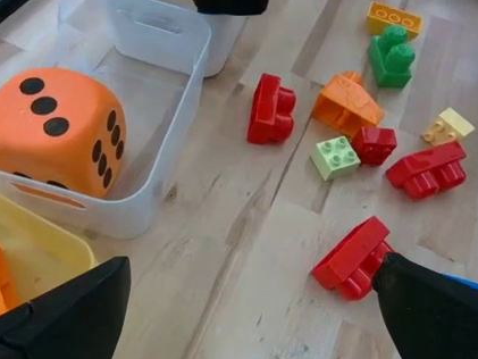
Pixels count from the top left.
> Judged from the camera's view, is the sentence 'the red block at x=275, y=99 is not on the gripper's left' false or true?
True.
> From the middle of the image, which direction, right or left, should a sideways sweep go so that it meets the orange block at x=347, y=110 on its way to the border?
Right.
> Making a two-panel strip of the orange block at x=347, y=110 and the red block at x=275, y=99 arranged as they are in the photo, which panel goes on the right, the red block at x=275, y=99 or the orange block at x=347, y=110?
The orange block.
